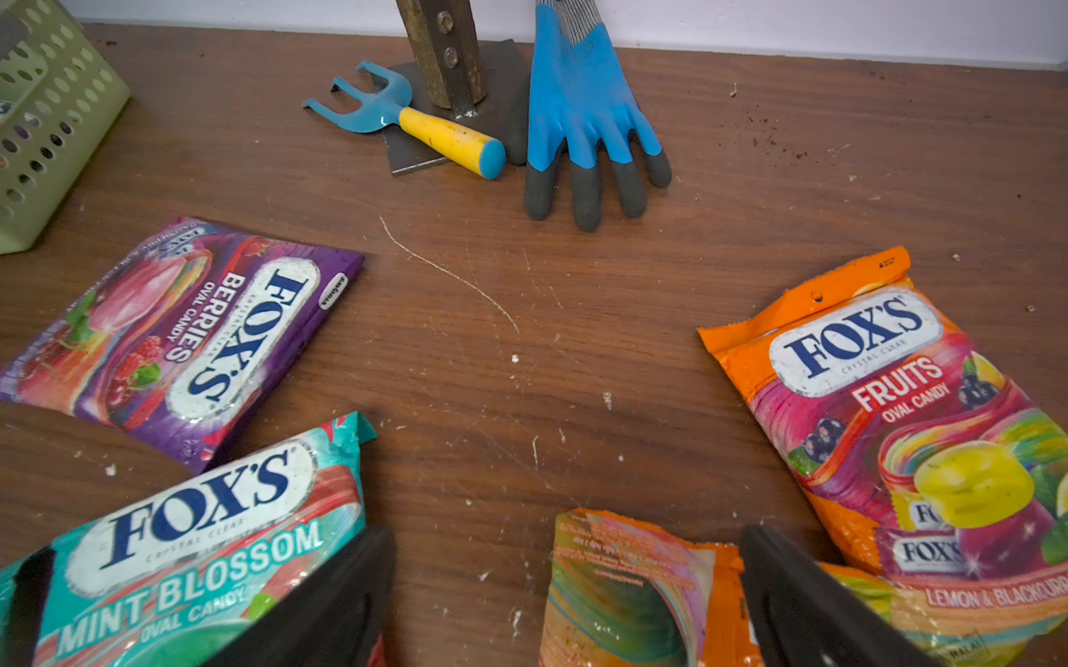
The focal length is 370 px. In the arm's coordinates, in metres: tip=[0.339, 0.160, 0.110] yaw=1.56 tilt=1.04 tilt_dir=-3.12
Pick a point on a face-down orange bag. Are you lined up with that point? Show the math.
Face-down orange bag: pixel (624, 595)
Spot straight below the gripper: (561, 568)
Offset right in the image ≈ 0.026 m
Offset up in the image ≈ -0.009 m
Image right, in the arm's axes = (cos(yaw), sin(yaw)) = (cos(1.56), sin(1.56)) = (0.011, 1.000)
Image up, in the arm's axes = (-sin(yaw), cos(yaw)) = (-1.000, 0.011)
Move = offset right × image right + offset up × image up = 0.026 × (0.011, 1.000) + (-0.009) × (-1.000, 0.011) = (0.009, 0.026) m
Goal = tip + move = (0.339, 0.160) + (0.009, 0.026) = (0.348, 0.186) m
Length of the move = √(0.009² + 0.026²) = 0.028 m
Lined up (within 0.02 m)? 0.028 ≥ 0.02, so no
